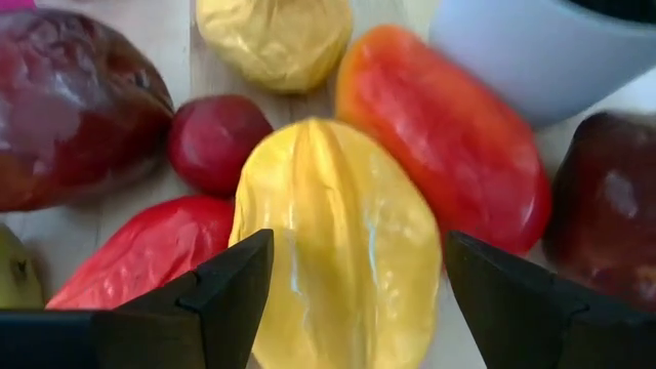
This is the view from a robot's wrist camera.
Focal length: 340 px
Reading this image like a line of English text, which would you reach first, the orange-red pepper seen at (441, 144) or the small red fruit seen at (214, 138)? The small red fruit
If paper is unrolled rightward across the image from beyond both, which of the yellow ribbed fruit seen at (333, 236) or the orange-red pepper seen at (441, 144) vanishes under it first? The yellow ribbed fruit
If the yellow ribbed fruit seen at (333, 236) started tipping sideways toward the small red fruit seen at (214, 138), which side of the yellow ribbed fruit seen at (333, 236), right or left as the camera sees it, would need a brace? Left
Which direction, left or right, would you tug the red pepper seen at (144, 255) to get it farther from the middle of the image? Left
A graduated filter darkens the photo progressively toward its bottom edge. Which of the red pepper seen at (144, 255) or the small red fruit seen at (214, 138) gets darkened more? The red pepper
